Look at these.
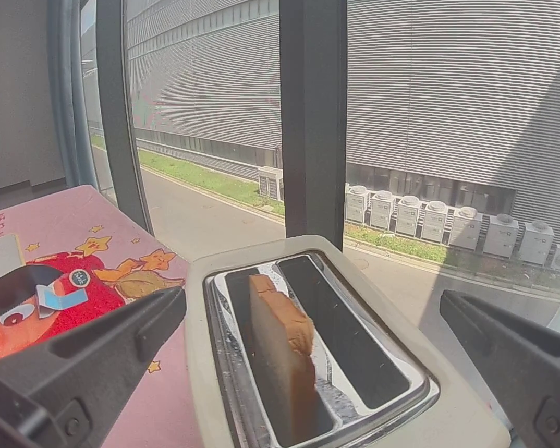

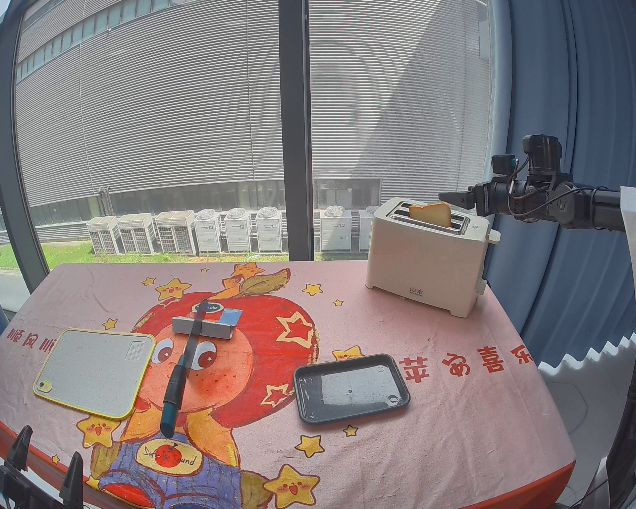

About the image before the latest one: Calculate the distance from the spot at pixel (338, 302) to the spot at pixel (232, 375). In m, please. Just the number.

0.079

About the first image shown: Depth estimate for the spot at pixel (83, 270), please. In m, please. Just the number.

0.461

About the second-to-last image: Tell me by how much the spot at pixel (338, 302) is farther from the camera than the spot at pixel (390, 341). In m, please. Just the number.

0.034

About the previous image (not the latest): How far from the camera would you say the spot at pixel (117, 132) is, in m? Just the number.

1.410

